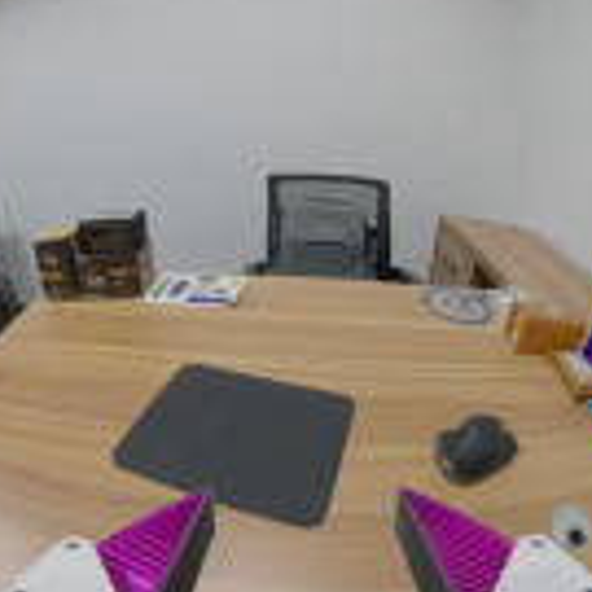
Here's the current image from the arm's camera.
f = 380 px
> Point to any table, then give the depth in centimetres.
<15, 436>, 39 cm
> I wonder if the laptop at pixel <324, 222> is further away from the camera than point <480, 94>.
laptop not found
